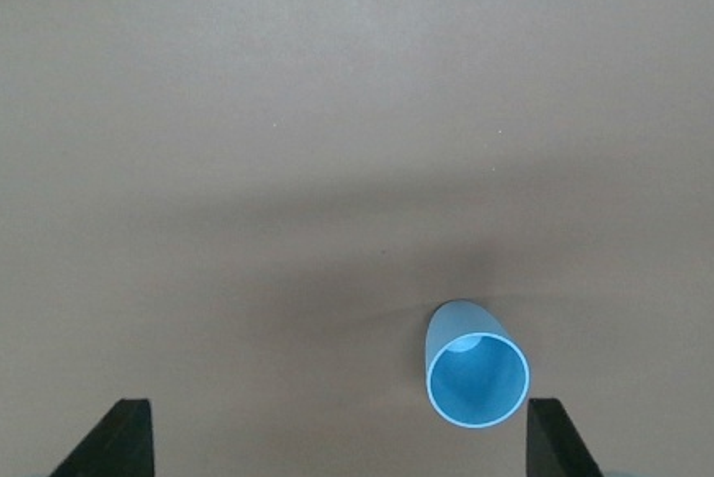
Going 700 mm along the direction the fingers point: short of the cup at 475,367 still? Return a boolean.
False

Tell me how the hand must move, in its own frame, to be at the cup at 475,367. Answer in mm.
Right: 93 mm, down: 144 mm, forward: 384 mm.

